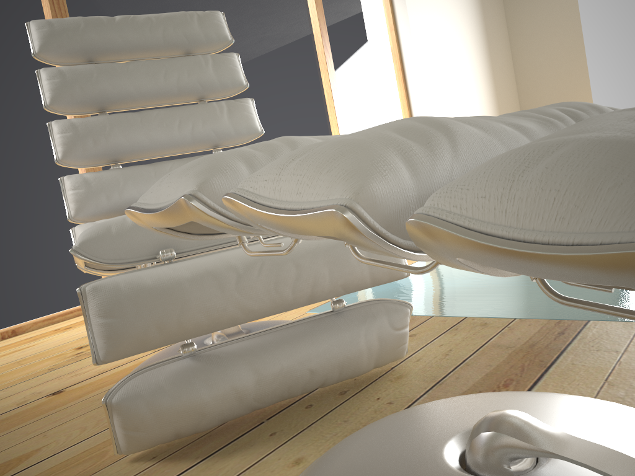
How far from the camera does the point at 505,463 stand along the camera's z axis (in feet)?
1.84

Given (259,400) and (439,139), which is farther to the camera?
(259,400)

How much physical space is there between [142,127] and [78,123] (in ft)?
0.52

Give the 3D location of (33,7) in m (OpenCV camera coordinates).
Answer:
(-1.24, -0.93, 2.40)

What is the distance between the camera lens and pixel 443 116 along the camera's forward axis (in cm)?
477

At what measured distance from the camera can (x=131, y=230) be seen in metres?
0.91

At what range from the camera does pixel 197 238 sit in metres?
0.53

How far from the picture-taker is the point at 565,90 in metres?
5.77

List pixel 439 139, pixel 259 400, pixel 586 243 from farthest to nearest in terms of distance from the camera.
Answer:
pixel 259 400 → pixel 439 139 → pixel 586 243

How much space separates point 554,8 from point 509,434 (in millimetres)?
6122

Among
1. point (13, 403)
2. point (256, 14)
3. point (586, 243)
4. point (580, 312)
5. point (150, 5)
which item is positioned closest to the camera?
point (586, 243)

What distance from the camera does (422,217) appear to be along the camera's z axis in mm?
260

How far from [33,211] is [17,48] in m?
0.70

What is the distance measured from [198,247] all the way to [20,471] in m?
0.48

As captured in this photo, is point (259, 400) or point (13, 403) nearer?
point (259, 400)

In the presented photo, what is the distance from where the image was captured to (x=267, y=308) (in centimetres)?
90

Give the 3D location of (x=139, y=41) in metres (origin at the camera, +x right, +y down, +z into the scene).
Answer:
(-0.51, -0.52, 1.58)

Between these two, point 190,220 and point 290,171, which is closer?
point 290,171

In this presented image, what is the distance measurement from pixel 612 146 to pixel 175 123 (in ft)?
4.54

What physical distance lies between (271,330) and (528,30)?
590cm

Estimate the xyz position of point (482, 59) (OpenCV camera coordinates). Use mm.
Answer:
(1640, -1618, 5476)

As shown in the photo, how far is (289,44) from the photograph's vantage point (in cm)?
362

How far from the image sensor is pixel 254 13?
3399mm
